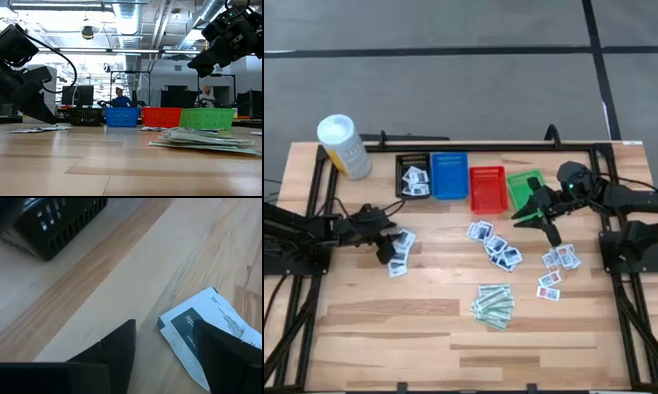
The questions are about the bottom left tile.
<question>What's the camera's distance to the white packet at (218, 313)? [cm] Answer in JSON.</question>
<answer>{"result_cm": 12.3}</answer>
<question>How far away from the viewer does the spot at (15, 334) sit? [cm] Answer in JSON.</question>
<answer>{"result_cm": 12.1}</answer>
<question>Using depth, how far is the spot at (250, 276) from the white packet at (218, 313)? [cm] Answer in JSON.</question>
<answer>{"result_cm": 5.0}</answer>
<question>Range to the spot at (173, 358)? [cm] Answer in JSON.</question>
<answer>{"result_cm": 10.9}</answer>
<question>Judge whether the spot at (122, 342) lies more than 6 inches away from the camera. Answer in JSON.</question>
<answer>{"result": false}</answer>
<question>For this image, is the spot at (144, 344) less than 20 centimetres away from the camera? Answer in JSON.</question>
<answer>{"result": true}</answer>
